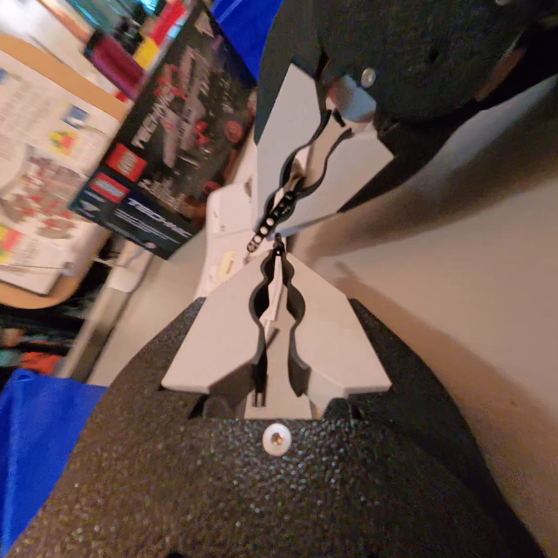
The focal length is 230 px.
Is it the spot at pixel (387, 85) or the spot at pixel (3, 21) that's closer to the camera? The spot at pixel (387, 85), I think.
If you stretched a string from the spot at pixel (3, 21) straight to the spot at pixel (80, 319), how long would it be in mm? Best guess: 7724 millimetres.
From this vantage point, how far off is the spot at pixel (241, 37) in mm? Close to 383 millimetres.
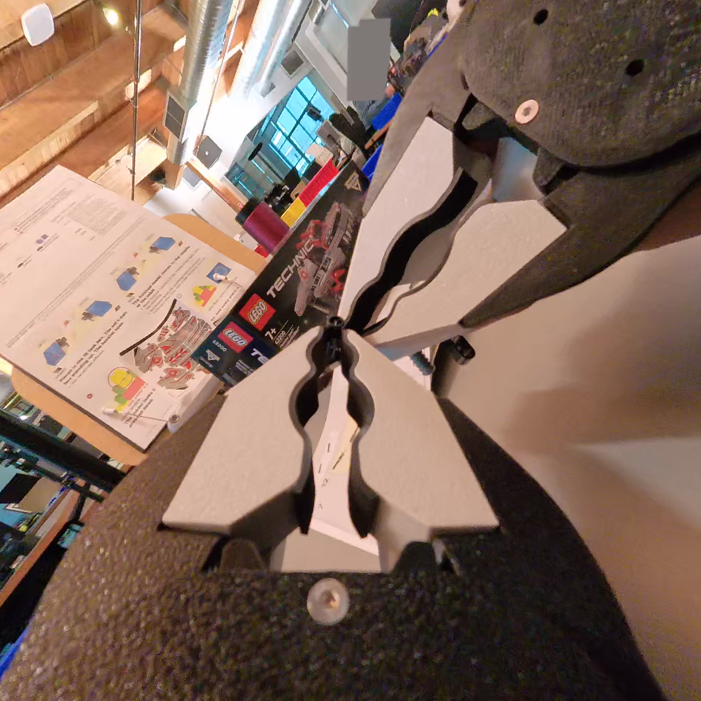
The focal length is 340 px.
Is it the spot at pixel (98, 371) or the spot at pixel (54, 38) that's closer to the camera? The spot at pixel (98, 371), I think.
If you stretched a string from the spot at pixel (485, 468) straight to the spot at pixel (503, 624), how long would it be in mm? Best guess: 33 millimetres.
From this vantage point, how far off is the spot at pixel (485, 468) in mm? Close to 76 millimetres.
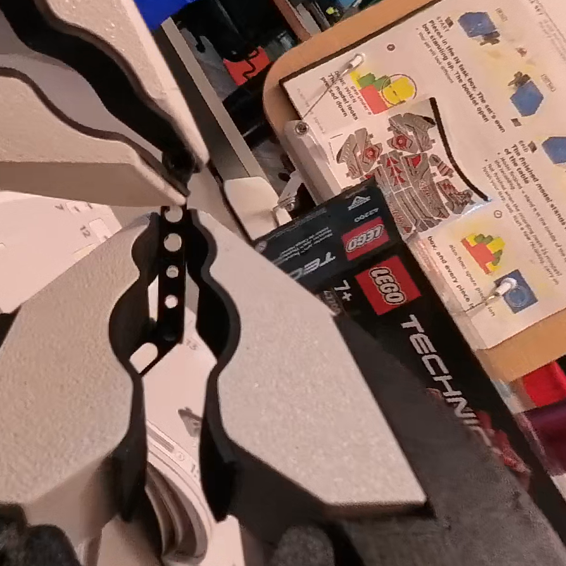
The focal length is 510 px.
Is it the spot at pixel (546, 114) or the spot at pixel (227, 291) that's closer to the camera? The spot at pixel (227, 291), I think.
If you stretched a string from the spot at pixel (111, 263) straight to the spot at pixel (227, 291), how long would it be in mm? Best guess: 25 millimetres.
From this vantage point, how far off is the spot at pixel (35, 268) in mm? Close to 238 millimetres.
